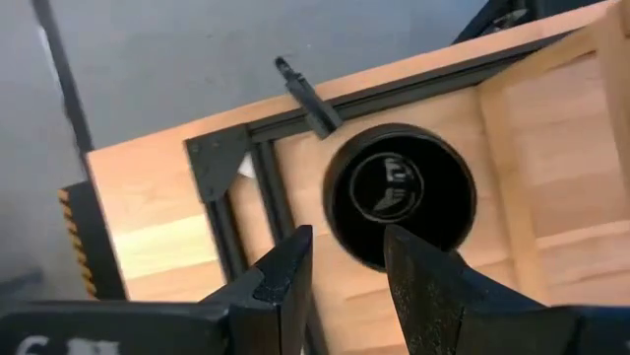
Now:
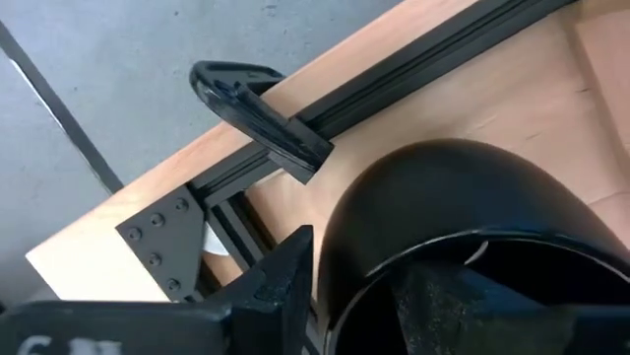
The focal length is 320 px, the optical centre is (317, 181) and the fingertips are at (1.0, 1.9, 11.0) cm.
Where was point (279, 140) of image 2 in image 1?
[315, 110]
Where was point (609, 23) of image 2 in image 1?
[495, 101]
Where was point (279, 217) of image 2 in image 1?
[291, 166]
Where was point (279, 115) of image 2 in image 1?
[318, 97]
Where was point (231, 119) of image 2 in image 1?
[294, 89]
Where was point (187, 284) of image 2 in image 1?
[217, 193]
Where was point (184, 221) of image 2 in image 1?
[233, 148]
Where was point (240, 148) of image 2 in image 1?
[289, 110]
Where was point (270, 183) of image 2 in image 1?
[292, 143]
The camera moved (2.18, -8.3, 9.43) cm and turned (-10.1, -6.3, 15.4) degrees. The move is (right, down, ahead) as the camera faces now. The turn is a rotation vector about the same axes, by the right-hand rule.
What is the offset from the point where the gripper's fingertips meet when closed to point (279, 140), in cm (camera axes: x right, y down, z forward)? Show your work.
Match in image 1: (315, 110)
Lens distortion: small
With the camera's turn undone = (315, 110) rotated by (10.1, 6.3, -15.4) degrees = (323, 47)
Shift in y = 47 − 140 = -93 px
Pixels from centre = 47 − 181 = -134 px
Depth = (focal length × move down − pixels from centre × move ahead) / shift = (320 × (-8.3) − (-134) × 9.43) / (-93) = (-2656 − (-1263.62)) / (-93) = -1392.38 / (-93) = 15.0 cm
Right of the camera = (x − centre x) × depth / focal length = (279 − 317) × 15.0 / 320 = -1.8 cm
Down from the camera = (y − centre y) × depth / focal length = (140 − 181) × 15.0 / 320 = -1.9 cm
From the fingertips = (right, down, depth) − fingertips = (-1.8, -1.9, 15.0) − (1.0, 1.9, 11.0) = (-2.8, -3.8, 4.0) cm
Would the fingertips close on that exact spot? no
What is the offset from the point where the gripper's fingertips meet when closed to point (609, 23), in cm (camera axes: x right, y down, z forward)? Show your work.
Match in image 1: (495, 101)
Lens distortion: small
With the camera's turn undone = (495, 101) rotated by (10.1, 6.3, -15.4) degrees = (520, -28)
Shift in x = 520 − 609 = -89 px
Pixels from centre = 520 − 317 = 203 px
Depth = (focal length × move right − pixels from centre × move ahead) / shift = (320 × 2.18 − 203 × 9.43) / (-89) = (697.6 − 1914.29) / (-89) = -1216.69 / (-89) = 13.7 cm
Right of the camera ≈ 12.7 cm
Down from the camera ≈ -6.8 cm
From the fingertips = (right, down, depth) − fingertips = (12.7, -6.8, 13.7) − (1.0, 1.9, 11.0) = (11.7, -8.7, 2.7) cm
Would the fingertips close on that exact spot? no
